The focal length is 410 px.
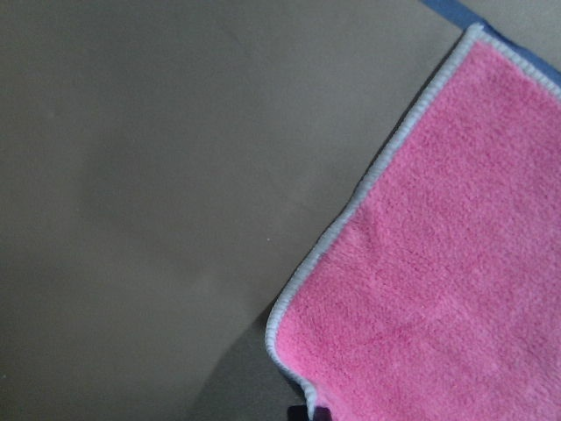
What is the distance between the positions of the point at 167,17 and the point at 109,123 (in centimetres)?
5.4

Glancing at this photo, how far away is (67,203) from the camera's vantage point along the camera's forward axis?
185mm

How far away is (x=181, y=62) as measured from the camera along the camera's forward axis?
182 millimetres

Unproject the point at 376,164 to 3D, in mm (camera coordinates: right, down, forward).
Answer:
(44, -22, 188)

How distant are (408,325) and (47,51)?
0.206 meters

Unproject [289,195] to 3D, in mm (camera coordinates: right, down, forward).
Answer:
(4, -8, 190)

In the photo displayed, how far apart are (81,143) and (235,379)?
131 millimetres

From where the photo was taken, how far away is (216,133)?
18.6 cm

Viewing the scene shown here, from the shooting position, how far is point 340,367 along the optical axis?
195 mm

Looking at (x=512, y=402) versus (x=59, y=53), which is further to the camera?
(x=512, y=402)

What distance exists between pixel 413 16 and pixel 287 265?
12.8cm

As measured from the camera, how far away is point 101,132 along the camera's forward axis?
183 millimetres

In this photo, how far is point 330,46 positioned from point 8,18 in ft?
0.468

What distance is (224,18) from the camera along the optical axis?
0.596 feet

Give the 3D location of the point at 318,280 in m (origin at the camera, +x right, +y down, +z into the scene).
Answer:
(0.018, 0.032, 0.191)

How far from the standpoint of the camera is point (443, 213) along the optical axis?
190 millimetres

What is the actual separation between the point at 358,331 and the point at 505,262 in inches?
3.06

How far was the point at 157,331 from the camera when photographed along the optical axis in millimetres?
193

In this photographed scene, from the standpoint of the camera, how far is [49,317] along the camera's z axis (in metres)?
0.190

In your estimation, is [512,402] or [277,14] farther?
[512,402]
